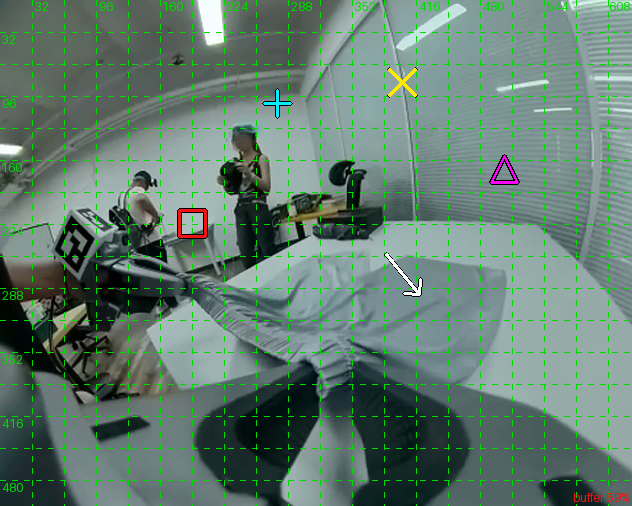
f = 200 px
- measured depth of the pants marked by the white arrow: 0.30 m
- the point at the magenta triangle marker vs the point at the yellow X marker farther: the point at the yellow X marker
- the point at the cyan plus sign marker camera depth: 2.71 m
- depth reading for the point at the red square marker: 2.86 m
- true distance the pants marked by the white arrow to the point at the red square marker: 3.34 m
